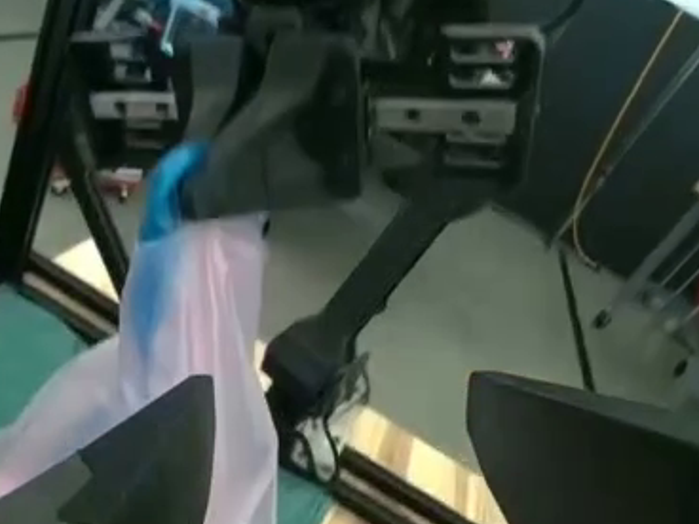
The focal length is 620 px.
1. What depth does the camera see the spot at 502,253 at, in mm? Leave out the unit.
4156
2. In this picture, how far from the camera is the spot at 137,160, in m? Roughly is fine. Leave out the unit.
0.27
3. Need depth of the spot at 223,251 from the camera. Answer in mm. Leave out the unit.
178
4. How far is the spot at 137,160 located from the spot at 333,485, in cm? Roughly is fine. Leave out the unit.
50
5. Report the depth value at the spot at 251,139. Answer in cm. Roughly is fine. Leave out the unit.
18
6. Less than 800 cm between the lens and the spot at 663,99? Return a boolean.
True
